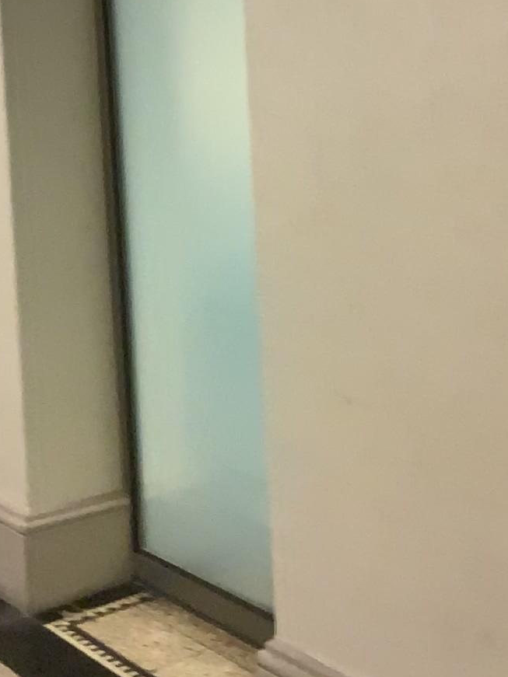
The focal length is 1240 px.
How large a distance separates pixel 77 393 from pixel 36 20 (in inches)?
45.9

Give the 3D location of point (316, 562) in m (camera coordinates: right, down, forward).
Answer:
(0.13, 0.47, 2.75)

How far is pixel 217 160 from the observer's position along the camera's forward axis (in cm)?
347

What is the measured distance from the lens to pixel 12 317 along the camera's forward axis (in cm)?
382

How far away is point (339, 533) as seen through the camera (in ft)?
8.77

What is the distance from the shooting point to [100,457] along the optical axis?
13.1ft

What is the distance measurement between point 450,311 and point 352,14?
0.61 m

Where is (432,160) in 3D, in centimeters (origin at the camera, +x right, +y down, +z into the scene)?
(33, -33, 228)

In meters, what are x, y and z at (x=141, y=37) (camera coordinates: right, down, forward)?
(-0.36, -0.96, 3.90)

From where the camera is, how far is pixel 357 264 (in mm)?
2497

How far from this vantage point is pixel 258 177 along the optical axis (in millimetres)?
2678

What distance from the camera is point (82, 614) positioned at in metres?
3.84

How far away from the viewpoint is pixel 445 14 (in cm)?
219

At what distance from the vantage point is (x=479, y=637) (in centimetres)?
238
